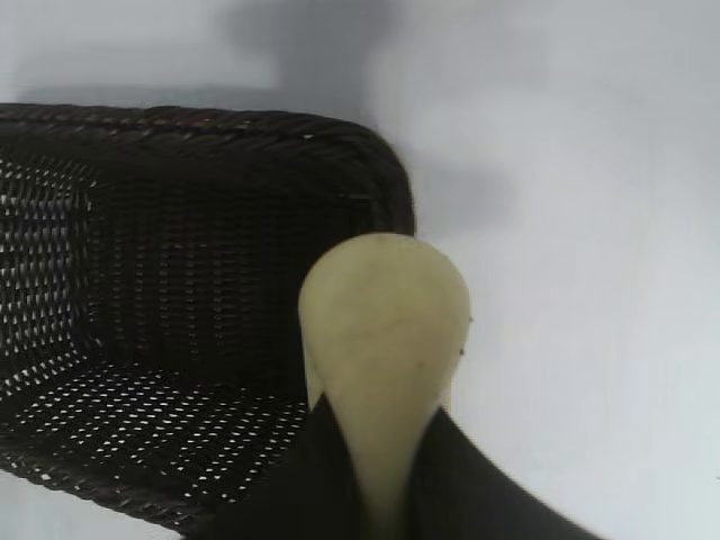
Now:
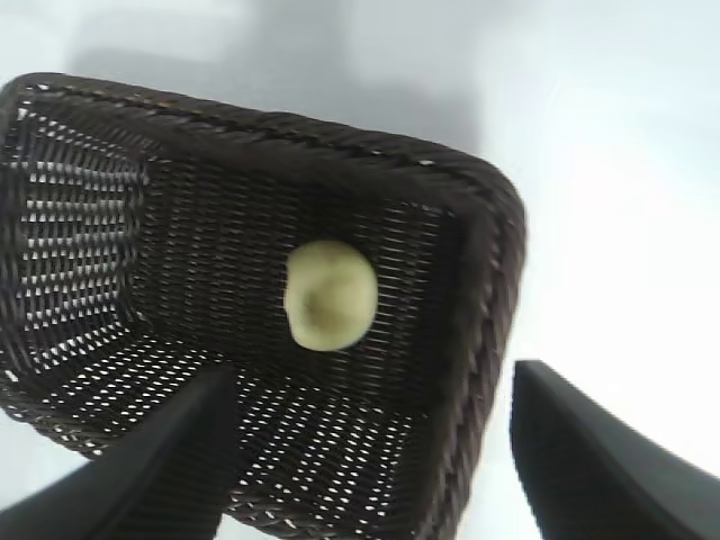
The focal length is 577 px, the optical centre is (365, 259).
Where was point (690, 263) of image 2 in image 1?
[508, 183]
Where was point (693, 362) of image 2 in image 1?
[527, 276]
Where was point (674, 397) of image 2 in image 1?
[516, 312]
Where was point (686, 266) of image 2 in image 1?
[505, 185]
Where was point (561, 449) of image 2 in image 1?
on the gripper
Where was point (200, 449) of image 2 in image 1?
on the gripper
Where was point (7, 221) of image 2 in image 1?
out of view
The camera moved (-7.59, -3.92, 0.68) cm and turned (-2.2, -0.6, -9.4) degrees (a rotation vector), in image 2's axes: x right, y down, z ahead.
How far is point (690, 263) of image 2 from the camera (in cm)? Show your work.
Match in image 1: (508, 183)
Lens distortion: small
Corrected for the turn = (508, 183) rotated by (2.2, 0.6, 9.4) degrees = (528, 185)
Disparity in x = 528 - 690 = -162 px
Pixels from centre = 528 - 365 = 163 px
Depth = (focal length · move right - pixels from centre · move ahead) / disparity = (577 · (-7.59) - 163 · 0.68) / (-162) = (-4379.43 - 110.84) / (-162) = -4490.27 / (-162) = 27.7 cm
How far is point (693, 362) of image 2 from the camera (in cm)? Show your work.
Match in image 1: (527, 276)
Lens distortion: small
Corrected for the turn = (527, 276) rotated by (2.2, 0.6, 9.4) degrees = (530, 281)
Disparity in x = 530 - 693 = -163 px
Pixels from centre = 530 - 365 = 165 px
Depth = (focal length · move right - pixels from centre · move ahead) / disparity = (577 · (-7.59) - 165 · 0.68) / (-163) = (-4379.43 - 112.2) / (-163) = -4491.63 / (-163) = 27.6 cm
